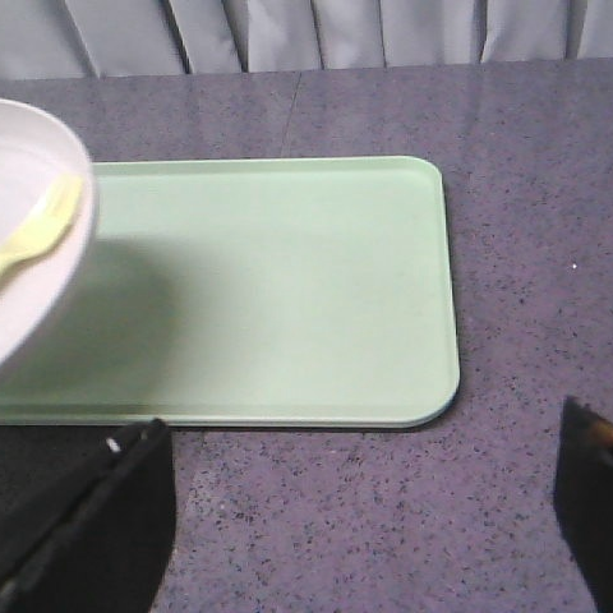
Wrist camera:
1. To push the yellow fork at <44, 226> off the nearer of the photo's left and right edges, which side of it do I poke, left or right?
right
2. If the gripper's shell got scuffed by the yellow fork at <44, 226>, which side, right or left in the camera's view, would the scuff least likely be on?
right
